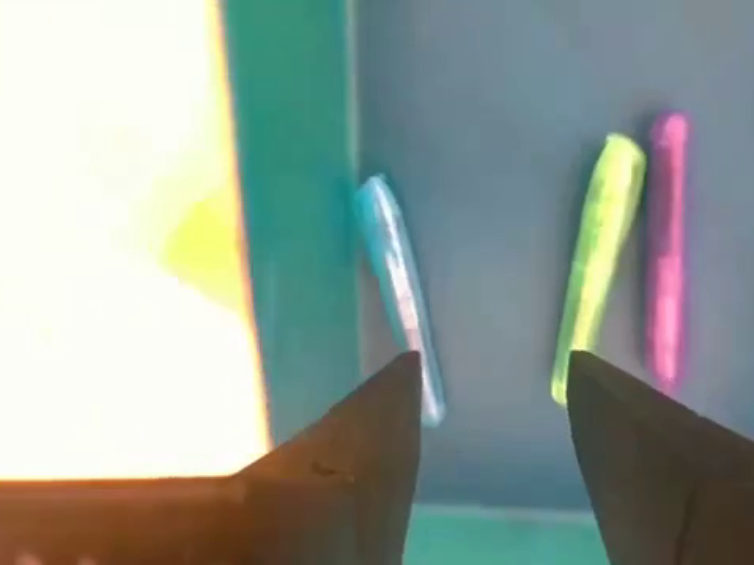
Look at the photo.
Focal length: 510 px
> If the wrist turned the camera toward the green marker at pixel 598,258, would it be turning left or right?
right
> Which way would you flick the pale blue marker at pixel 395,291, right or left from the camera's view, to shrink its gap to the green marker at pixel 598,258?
right
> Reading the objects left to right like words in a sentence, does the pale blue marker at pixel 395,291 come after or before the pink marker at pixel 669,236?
before
